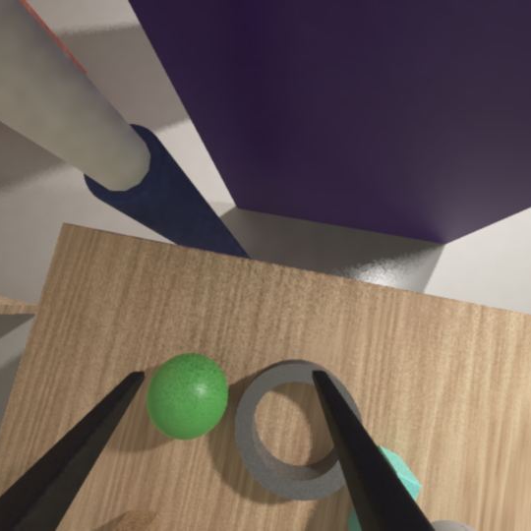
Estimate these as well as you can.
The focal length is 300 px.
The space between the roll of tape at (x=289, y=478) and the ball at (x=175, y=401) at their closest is 10 millimeters.
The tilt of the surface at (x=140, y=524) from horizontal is 90 deg.
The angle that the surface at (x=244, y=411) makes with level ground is 0 deg.
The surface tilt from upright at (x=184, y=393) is 69 deg.
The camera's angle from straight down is 10 deg.
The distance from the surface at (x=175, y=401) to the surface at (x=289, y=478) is 115 millimeters.
